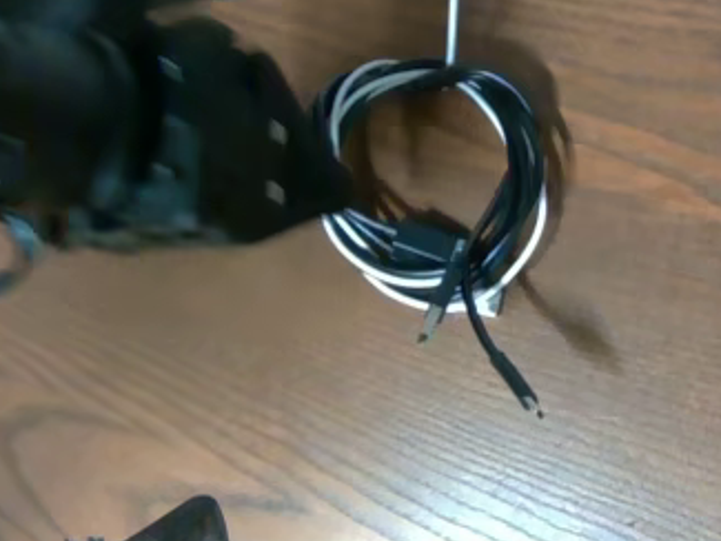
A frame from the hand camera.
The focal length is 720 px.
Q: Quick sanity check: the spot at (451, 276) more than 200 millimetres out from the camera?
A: Yes.
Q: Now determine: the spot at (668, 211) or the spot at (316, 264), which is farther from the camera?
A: spot at (316, 264)
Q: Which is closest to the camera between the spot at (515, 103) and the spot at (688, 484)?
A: spot at (688, 484)
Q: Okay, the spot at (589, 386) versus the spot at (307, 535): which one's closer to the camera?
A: spot at (589, 386)
